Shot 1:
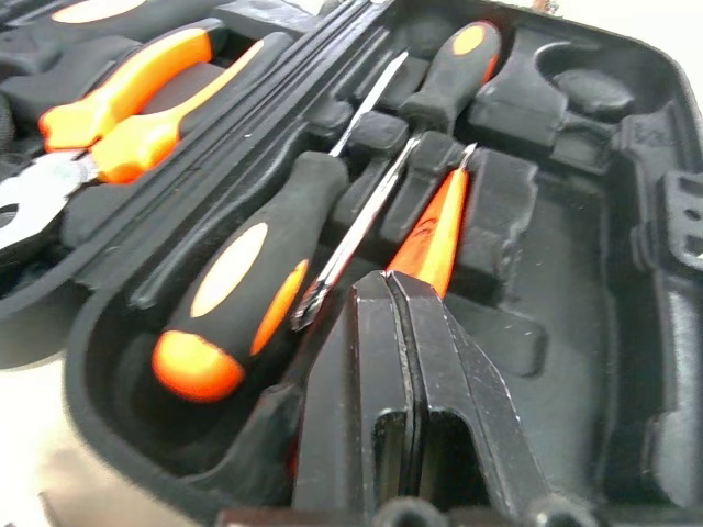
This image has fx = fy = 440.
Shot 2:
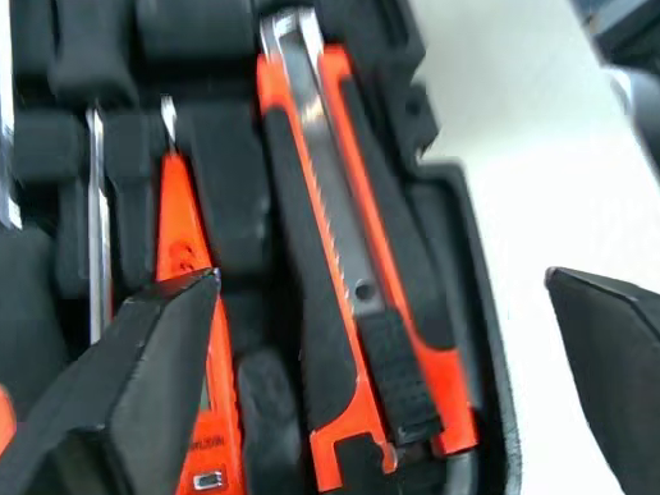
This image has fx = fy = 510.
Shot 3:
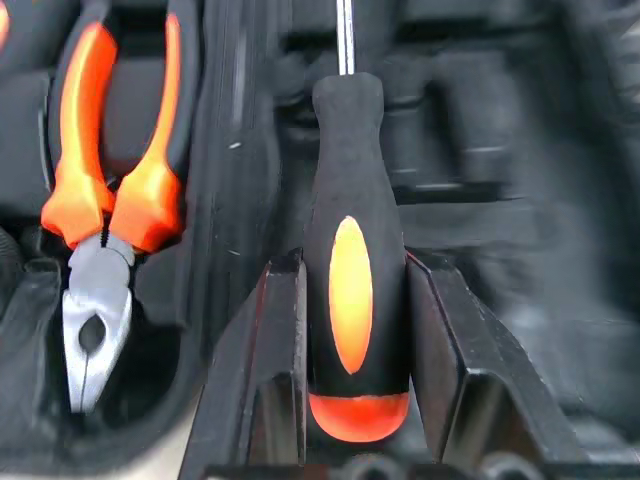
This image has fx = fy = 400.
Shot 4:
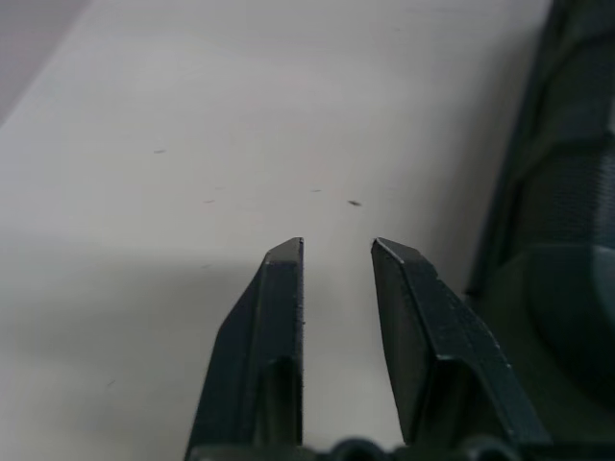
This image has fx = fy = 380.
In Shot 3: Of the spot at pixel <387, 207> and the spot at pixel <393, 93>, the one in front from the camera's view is the spot at pixel <387, 207>.
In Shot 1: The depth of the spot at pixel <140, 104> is 15 centimeters.
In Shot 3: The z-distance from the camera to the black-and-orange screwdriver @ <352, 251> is 8 centimeters.
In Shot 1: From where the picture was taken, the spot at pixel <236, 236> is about 11 centimeters away.
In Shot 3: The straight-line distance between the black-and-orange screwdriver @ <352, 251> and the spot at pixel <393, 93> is 9 centimeters.
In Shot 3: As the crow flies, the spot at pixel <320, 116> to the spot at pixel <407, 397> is 7 centimeters.
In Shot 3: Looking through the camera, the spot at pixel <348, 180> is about 9 centimeters away.
